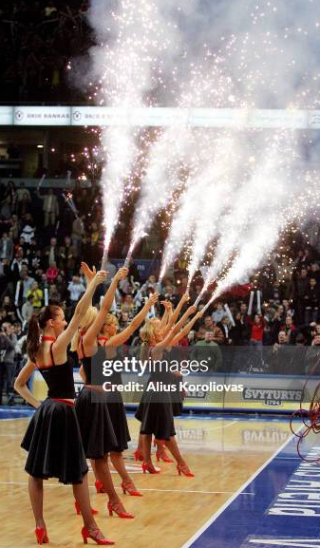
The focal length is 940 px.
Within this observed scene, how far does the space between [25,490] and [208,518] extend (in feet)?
8.16

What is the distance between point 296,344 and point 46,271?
7.58 m

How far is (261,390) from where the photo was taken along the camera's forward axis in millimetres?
19133

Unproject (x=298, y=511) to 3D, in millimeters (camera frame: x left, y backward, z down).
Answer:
(-1329, -9047, 2276)

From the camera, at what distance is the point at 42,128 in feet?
99.9

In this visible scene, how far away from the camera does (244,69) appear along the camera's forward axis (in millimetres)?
17702

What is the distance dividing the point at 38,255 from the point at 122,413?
49.4 feet

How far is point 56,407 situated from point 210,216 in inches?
519

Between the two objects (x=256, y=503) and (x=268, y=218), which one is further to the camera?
(x=268, y=218)

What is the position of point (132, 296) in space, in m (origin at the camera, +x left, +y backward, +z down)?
(0.61, -21.08, 0.51)

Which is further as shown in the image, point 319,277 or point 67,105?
point 67,105

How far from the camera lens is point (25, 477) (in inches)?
442

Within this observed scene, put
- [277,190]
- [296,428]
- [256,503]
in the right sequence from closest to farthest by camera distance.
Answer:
1. [256,503]
2. [296,428]
3. [277,190]

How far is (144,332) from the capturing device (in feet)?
36.2

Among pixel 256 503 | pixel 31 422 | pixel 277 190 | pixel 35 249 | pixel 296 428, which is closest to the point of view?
pixel 31 422

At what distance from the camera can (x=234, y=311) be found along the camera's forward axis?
20389 millimetres

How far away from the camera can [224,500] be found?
973 cm

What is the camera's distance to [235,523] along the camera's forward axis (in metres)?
8.39

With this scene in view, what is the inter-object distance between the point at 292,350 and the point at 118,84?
6400 millimetres

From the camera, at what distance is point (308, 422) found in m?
18.5

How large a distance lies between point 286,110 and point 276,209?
2118 mm

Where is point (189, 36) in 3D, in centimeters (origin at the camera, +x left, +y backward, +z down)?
(-60, -1930, -485)

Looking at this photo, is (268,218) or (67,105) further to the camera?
(67,105)
